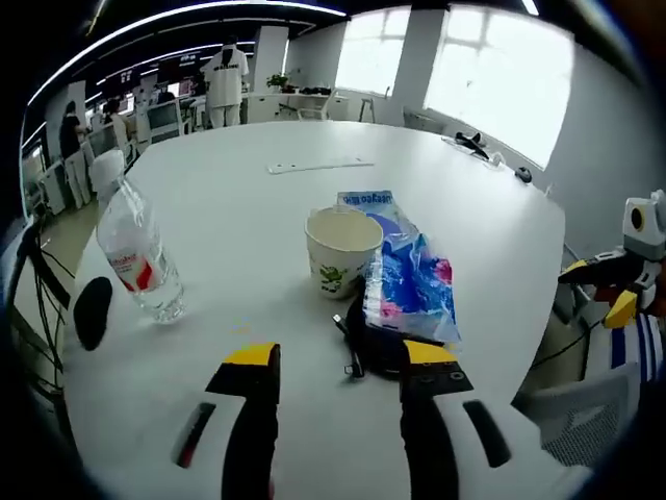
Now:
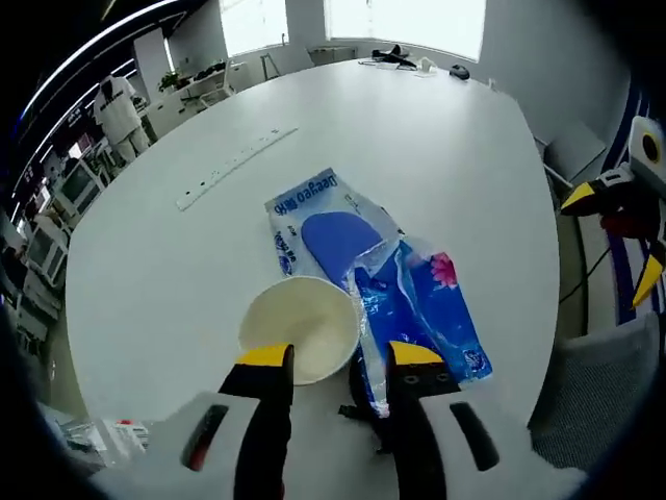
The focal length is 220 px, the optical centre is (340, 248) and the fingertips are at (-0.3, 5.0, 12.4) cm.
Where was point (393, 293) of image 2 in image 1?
[405, 268]
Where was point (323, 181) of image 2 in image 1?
[382, 197]
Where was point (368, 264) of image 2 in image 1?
[394, 242]
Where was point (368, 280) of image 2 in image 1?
[390, 252]
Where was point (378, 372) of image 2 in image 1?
[375, 306]
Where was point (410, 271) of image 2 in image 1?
[420, 256]
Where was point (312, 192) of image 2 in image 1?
[373, 200]
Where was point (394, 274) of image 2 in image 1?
[408, 252]
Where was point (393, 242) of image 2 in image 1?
[415, 235]
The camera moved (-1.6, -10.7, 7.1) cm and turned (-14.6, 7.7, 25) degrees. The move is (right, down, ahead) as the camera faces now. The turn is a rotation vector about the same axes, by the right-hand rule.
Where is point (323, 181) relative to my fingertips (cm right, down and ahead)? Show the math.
Match in image 1: (382, 197)
Lens distortion: small
Corrected for the turn = (382, 197) rotated by (14.6, -7.7, -25) degrees = (315, 127)
Disparity in y = 127 - 181 = -54 px
Pixels from centre = 127 - 248 = -121 px
Depth = (focal length × move down - pixels from centre × move ahead) / disparity = (220 × (-10.7) - (-121) × 7.1) / (-54) = (-2354 - (-859.1)) / (-54) = -1494.9 / (-54) = 27.7 cm
Right of the camera ≈ -2.3 cm
Down from the camera ≈ -8.7 cm
Offset = (right, down, depth) - fingertips = (-2.3, -8.7, 27.7) - (-0.3, 5.0, 12.4) = (-2.0, -13.7, 15.3) cm
Between the fingers? no
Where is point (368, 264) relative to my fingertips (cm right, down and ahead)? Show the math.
Match in image 1: (394, 242)
Lens distortion: small
Corrected for the turn = (394, 242) rotated by (14.6, -7.7, -25) degrees = (346, 170)
Disparity in y = 170 - 264 = -94 px
Pixels from centre = 170 - 248 = -78 px
Depth = (focal length × move down - pixels from centre × move ahead) / disparity = (220 × (-10.7) - (-78) × 7.1) / (-94) = (-2354 - (-553.8)) / (-94) = -1800.2 / (-94) = 19.2 cm
Right of the camera = (x - centre x) × depth / focal length = (368 - 340) × 19.2 / 220 = 2.4 cm
Down from the camera = (y - centre y) × depth / focal length = (264 - 248) × 19.2 / 220 = 1.4 cm
Offset = (right, down, depth) - fingertips = (2.4, 1.4, 19.2) - (-0.3, 5.0, 12.4) = (2.7, -3.6, 6.8) cm
Between the fingers? no
